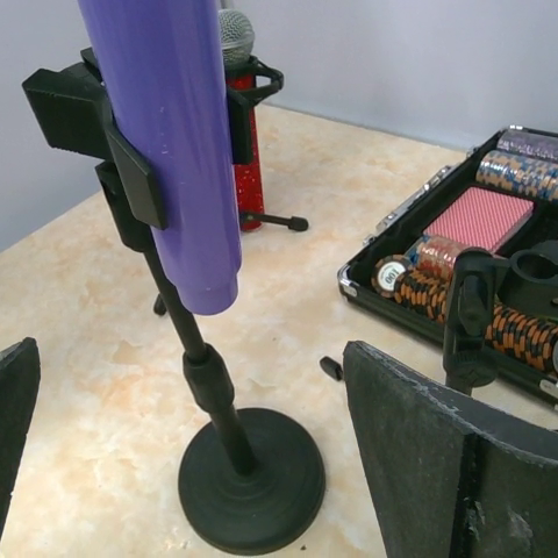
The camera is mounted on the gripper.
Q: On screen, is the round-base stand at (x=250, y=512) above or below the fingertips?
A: Below.
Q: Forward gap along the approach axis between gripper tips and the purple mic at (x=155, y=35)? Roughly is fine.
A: 4 cm.
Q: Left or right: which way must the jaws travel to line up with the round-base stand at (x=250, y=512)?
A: Right.
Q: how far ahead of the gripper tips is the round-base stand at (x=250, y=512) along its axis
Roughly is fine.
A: 2 cm.
